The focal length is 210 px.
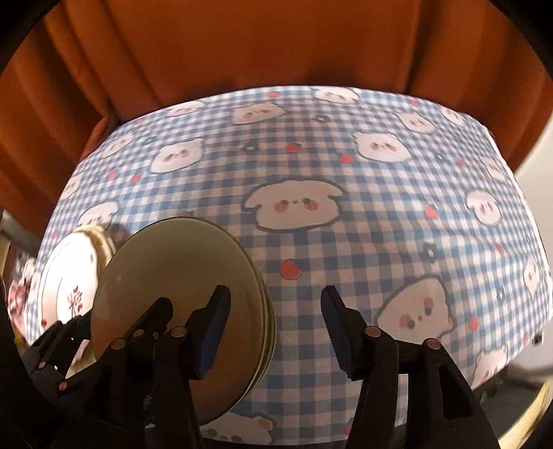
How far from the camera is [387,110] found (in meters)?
0.347

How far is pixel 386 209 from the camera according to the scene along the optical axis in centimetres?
23.5

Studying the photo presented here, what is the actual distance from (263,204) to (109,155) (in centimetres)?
40.4

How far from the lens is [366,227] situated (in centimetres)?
22.6

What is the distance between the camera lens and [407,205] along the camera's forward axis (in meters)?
0.236

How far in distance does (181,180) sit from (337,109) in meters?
0.307

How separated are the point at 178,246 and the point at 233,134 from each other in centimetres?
25.8

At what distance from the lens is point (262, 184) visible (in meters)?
0.261

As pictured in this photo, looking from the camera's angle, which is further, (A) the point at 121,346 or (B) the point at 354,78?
(B) the point at 354,78

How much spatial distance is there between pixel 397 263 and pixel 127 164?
1.511 feet

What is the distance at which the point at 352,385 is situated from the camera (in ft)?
0.502

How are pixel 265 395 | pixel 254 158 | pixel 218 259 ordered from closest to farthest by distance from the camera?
pixel 218 259
pixel 265 395
pixel 254 158

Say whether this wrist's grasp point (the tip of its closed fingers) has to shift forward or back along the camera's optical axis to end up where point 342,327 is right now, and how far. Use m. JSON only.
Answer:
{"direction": "back", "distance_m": 0.047}

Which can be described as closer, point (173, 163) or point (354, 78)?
point (173, 163)

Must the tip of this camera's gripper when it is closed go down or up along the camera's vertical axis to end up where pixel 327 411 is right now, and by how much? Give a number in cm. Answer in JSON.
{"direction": "down", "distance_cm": 12.5}

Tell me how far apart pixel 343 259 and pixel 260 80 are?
0.417m

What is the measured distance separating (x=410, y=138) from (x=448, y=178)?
102 millimetres

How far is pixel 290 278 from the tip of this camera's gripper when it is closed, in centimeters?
7.8

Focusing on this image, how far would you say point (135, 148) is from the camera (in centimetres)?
33.9

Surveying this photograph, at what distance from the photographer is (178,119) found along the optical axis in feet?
1.202

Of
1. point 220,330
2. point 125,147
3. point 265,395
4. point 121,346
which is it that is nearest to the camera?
point 121,346

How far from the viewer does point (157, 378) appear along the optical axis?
0.050 metres

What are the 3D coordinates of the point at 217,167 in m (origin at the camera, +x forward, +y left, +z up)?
(0.283, 0.082, 0.099)

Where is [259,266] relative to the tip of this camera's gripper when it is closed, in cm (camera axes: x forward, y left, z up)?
(8.5, 1.7, 0.7)

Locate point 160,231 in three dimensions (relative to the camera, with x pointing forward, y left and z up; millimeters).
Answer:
(127, 76, 4)

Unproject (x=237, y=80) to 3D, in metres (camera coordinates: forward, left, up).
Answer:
(0.372, 0.082, 0.347)
